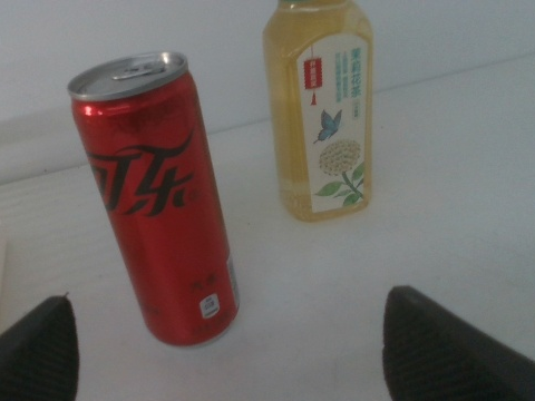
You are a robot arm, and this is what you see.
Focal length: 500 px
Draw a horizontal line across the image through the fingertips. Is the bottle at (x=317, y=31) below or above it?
In the image, the bottle at (x=317, y=31) is above the fingertips.

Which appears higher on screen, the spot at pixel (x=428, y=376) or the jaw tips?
In the picture, the jaw tips appear higher than the spot at pixel (x=428, y=376).

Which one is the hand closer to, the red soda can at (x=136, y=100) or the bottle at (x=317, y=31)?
The red soda can is closer.

